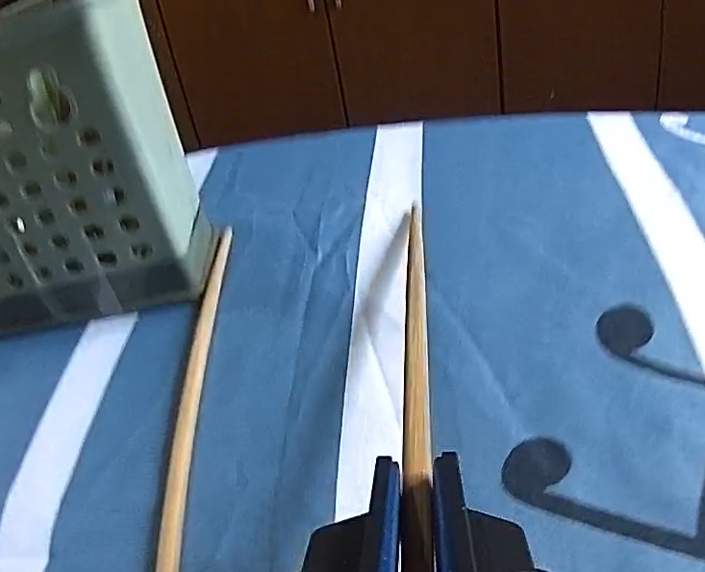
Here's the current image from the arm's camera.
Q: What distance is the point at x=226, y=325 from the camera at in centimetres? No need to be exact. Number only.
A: 24
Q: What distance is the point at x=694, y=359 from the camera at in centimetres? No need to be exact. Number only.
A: 18
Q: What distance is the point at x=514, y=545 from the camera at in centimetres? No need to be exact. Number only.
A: 8
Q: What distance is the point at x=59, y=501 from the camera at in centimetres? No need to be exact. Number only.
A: 18
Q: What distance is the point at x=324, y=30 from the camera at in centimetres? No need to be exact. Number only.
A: 123
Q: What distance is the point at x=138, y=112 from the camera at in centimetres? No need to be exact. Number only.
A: 21
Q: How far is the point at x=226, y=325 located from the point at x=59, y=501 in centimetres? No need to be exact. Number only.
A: 10
